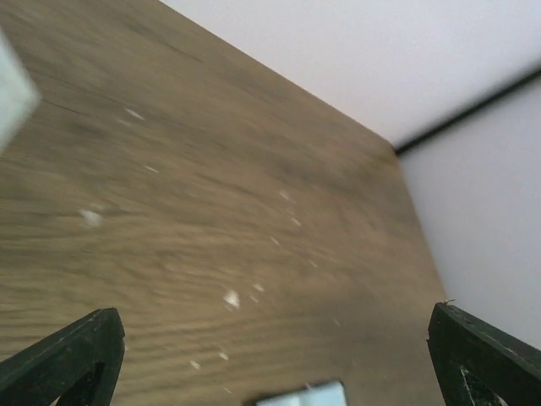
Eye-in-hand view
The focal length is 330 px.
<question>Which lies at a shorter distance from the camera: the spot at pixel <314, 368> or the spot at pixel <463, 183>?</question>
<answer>spot at pixel <314, 368></answer>
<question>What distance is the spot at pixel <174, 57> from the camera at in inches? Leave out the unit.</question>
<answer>18.2</answer>
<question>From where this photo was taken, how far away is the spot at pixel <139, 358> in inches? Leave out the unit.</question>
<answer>10.7</answer>
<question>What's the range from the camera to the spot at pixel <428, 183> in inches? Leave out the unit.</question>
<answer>35.3</answer>
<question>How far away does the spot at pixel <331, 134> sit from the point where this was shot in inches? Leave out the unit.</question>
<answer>27.8</answer>
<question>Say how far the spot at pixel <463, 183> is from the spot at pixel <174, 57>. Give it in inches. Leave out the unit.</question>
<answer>29.0</answer>
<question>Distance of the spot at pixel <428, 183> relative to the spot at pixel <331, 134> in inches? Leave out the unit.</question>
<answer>14.5</answer>
